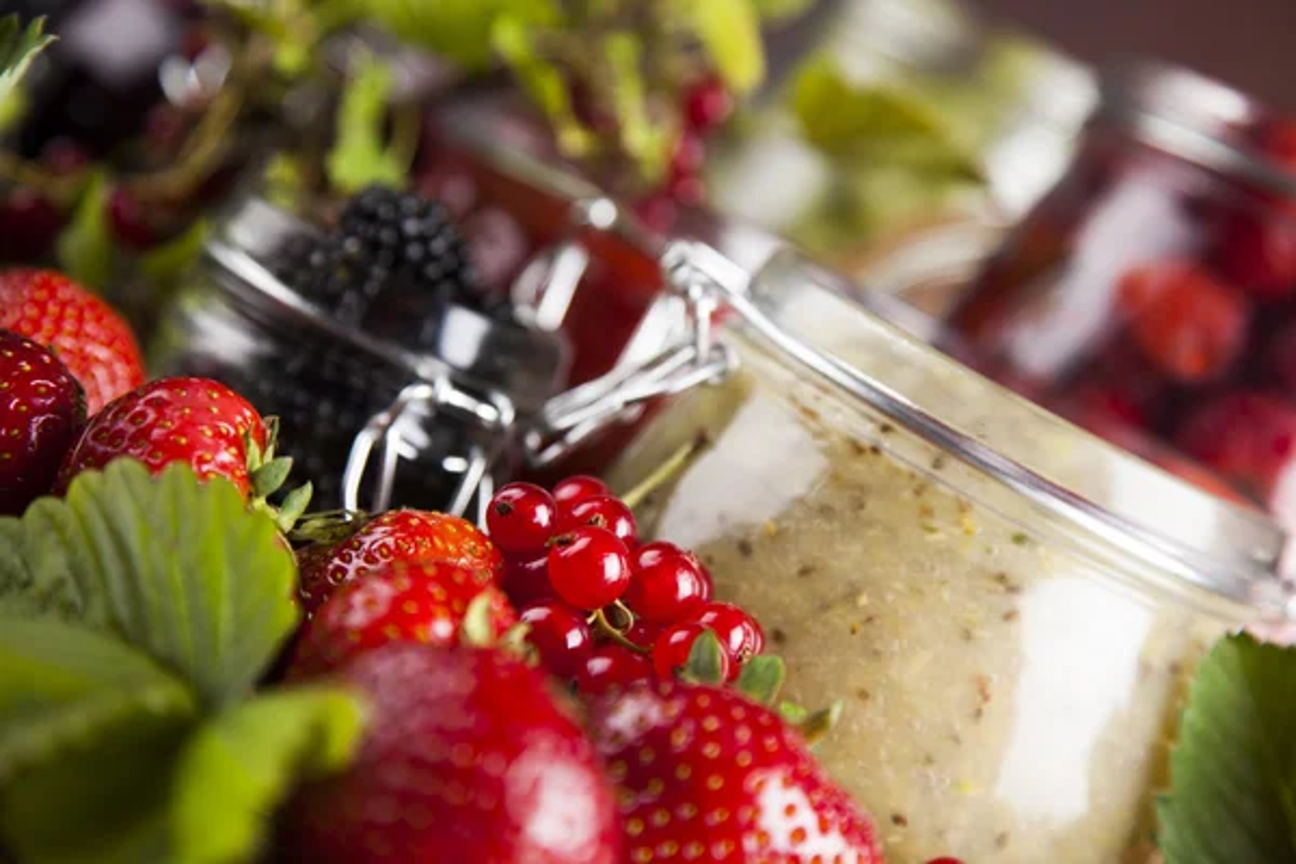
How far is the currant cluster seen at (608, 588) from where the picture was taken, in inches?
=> 10.9in.
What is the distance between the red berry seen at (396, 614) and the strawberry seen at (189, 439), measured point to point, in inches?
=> 1.8in.
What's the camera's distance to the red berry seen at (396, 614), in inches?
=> 9.6in.
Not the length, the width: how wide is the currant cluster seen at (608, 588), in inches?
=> 1.0in.
